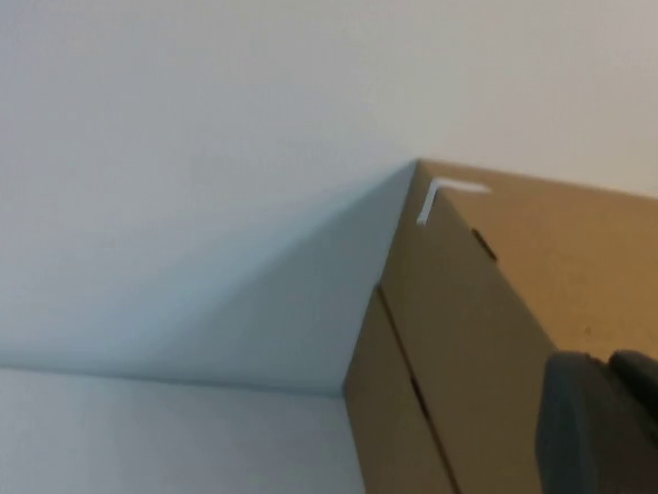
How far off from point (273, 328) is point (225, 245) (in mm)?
106

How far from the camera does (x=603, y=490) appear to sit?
0.075 meters

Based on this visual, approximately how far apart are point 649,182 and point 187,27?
0.426 m

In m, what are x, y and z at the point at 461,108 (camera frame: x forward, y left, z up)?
(0.571, -0.109, 0.114)

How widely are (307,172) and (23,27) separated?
237 mm

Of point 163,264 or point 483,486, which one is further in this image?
point 163,264

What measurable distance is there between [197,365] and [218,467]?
10.8 centimetres

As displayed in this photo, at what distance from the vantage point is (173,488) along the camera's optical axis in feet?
1.920

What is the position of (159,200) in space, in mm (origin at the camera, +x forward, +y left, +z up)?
(583, 142, 39)

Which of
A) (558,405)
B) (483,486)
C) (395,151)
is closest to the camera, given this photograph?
(558,405)

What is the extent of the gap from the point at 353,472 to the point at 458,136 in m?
0.326

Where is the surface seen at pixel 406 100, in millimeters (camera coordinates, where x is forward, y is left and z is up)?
(561, -63, 119)

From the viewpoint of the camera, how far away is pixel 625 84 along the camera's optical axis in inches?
22.85

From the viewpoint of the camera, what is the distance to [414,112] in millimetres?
567

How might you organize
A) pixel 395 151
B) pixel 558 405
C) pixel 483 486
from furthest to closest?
1. pixel 395 151
2. pixel 483 486
3. pixel 558 405

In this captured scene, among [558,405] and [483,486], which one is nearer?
[558,405]

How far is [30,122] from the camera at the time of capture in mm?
539

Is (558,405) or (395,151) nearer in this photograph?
(558,405)

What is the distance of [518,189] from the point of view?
59.1 cm

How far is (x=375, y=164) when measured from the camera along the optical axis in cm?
58.8

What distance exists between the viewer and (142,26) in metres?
0.512

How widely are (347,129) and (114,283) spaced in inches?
9.87

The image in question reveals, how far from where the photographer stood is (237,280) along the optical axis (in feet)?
2.085
